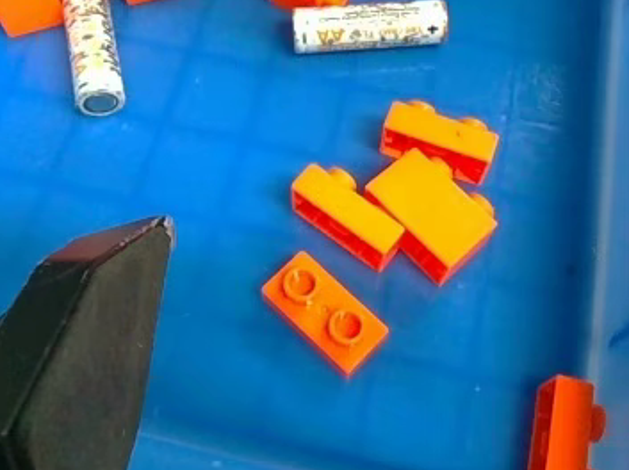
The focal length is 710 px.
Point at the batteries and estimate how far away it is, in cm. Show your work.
Location: (371, 27)
Edges: (292, 32), (447, 21)
Span in the image = sqrt((447 - 292)**2 + (32 - 21)**2) = 155 px
Real span ~ 4.5 cm
Distance = focal length * real span / span in the image = 710 * 4.5 / 155 = 20.6 cm
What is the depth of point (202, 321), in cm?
17.4
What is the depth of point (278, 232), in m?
0.185
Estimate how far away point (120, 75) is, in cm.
19.5
